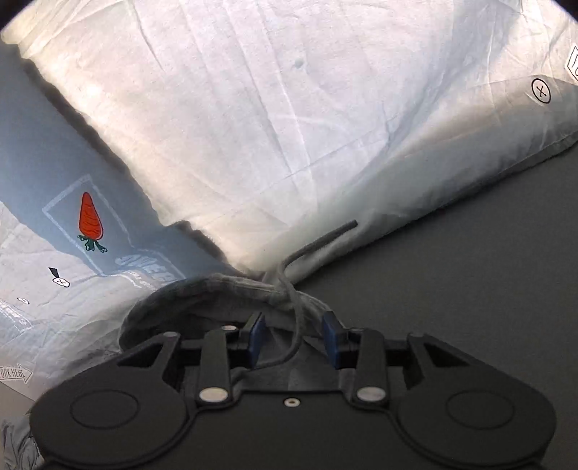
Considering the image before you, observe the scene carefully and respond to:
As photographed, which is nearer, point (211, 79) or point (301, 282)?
point (211, 79)

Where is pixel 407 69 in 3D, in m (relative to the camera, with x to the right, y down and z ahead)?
(0.073, -0.119, 0.137)

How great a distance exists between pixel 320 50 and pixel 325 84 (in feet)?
0.073

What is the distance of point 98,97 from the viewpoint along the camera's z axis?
11.7 cm

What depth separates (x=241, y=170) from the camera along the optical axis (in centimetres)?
17.8

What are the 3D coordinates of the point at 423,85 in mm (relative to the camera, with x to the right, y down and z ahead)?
(89, -116, 148)

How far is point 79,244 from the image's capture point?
0.678 ft

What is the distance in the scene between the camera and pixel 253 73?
0.427 ft

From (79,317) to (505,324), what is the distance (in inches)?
21.05

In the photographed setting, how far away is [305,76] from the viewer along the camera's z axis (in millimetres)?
136

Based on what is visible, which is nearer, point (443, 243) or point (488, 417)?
point (488, 417)

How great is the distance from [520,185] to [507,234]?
2.25 inches

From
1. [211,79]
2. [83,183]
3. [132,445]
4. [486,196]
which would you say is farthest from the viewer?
[486,196]

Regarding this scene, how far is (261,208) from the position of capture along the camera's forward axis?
0.205 m

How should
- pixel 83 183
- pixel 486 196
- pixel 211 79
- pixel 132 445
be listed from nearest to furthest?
pixel 132 445 → pixel 211 79 → pixel 83 183 → pixel 486 196

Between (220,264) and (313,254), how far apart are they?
84 mm

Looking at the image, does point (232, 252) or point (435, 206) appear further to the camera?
point (232, 252)

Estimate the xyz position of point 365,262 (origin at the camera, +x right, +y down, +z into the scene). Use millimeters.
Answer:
(58, 9, 219)

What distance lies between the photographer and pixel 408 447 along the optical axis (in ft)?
0.128

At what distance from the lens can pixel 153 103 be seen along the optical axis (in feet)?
0.430

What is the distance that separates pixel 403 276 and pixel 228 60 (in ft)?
0.614

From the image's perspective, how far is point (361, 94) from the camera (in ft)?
0.487

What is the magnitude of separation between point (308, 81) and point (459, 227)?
0.507 ft
